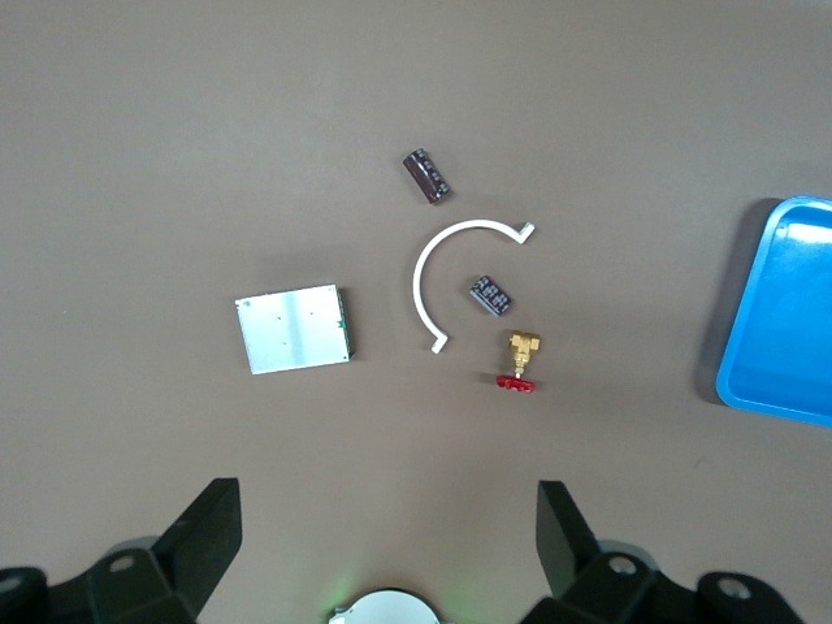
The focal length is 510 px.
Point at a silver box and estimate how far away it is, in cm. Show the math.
Position in the image: (295, 328)
Opposite edges: (243, 338), (345, 322)
Size in pixels = sqrt((345 - 243)^2 + (338 - 322)^2) = 103 px
Physical size ≈ 13.1 cm
Depth = focal length * physical size / size in pixels = 510 * 13.1 / 103 = 64.9 cm
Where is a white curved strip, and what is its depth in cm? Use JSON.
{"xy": [486, 224], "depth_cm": 61.2}
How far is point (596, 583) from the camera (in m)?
0.10
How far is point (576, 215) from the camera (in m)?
0.62
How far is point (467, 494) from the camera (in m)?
0.70
